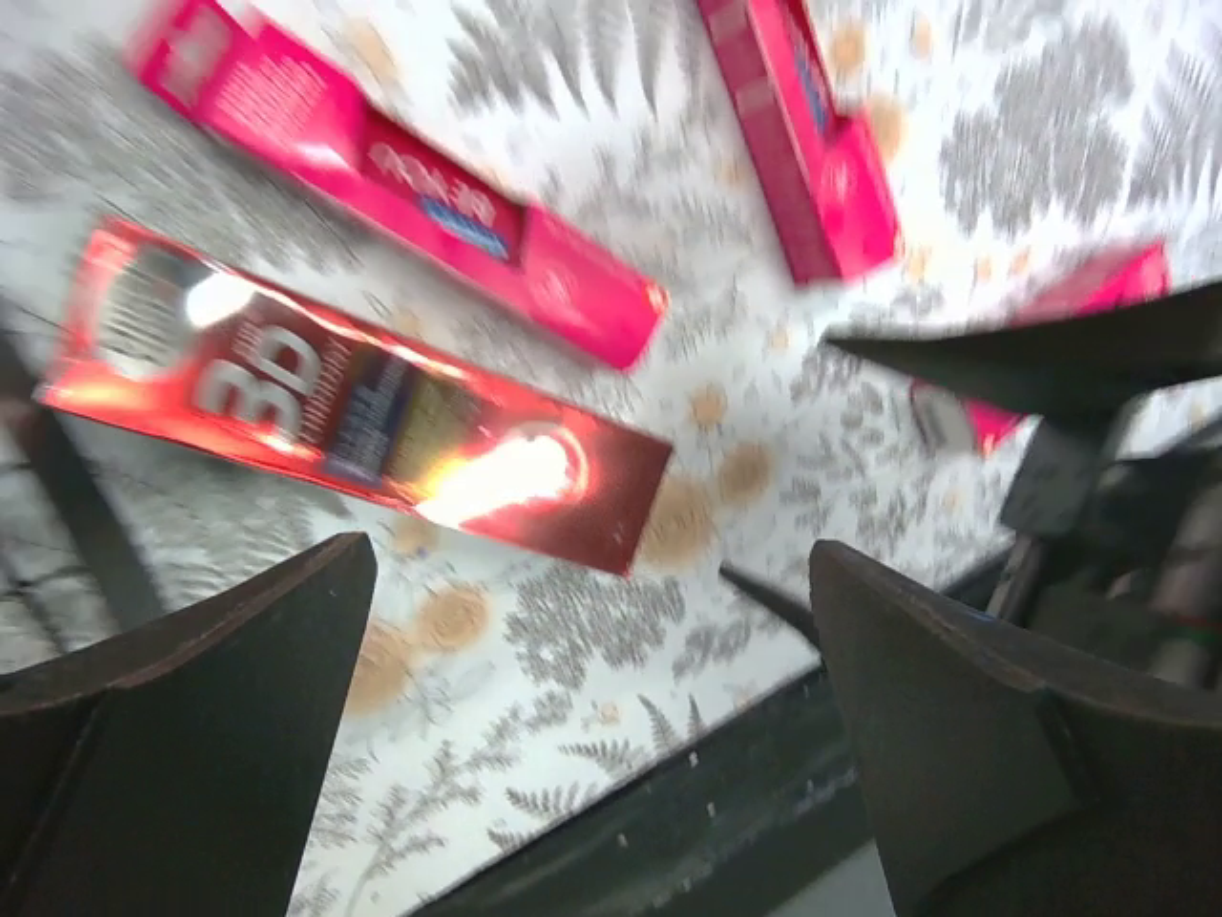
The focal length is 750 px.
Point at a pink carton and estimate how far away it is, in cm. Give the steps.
Location: (816, 161)
Opposite edges: (749, 148), (845, 115)
Size in the image = sqrt((845 - 749)^2 + (148 - 115)^2) = 102 px
Actual size ≈ 4.2 cm
Distance from the camera = focal length * actual size / size in the image = 750 * 4.2 / 102 = 30.9 cm
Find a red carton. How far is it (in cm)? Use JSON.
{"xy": [1117, 277], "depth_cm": 39.2}
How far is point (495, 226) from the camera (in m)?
0.26
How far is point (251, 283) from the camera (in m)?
0.22
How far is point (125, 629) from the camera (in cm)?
25.9
